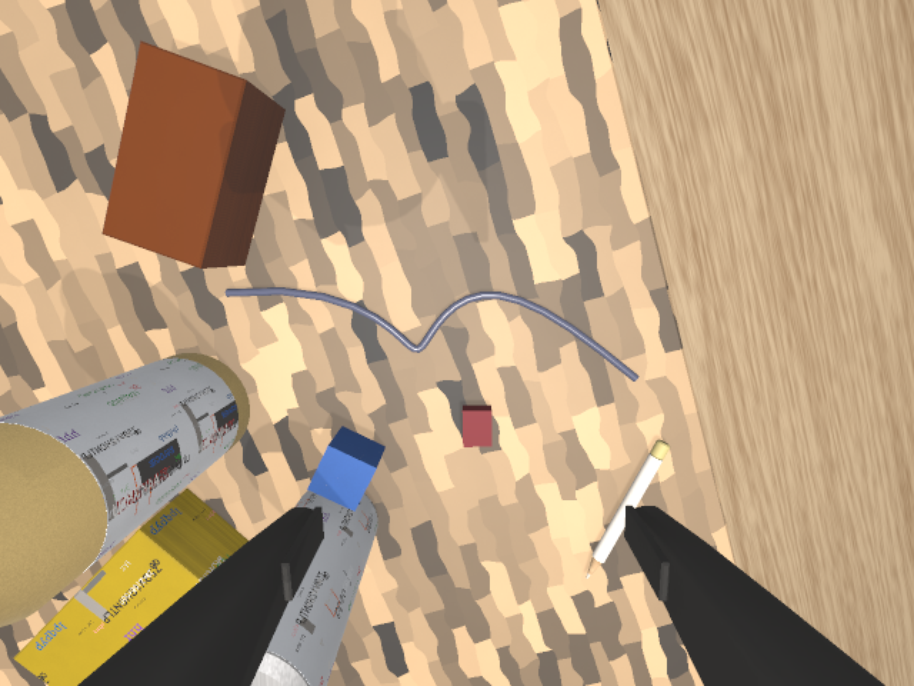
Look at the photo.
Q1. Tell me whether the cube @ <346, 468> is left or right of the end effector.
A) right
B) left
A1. B

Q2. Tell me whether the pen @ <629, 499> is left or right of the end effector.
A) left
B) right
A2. B

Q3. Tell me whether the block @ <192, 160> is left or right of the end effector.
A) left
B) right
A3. A

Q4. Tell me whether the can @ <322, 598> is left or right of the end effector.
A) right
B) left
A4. B

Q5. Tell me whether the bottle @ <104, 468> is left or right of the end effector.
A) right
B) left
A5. B

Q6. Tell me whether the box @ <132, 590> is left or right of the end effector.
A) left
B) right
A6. A

